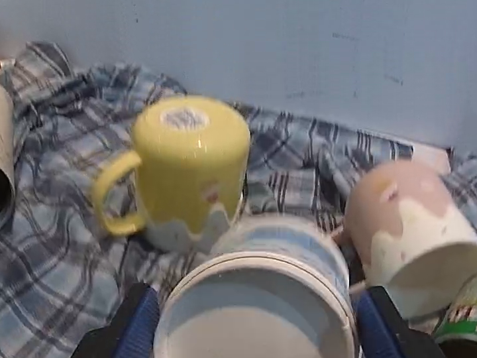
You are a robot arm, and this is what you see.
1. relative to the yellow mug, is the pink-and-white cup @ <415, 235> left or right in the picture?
right
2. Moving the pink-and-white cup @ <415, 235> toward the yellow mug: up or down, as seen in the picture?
up
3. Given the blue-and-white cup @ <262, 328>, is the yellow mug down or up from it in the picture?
up
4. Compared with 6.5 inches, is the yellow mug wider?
no
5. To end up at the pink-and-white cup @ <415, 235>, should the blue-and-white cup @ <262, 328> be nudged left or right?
right
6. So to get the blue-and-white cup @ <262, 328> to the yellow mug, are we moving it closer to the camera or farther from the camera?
farther
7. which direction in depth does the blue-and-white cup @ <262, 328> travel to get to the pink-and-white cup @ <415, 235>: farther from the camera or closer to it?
farther
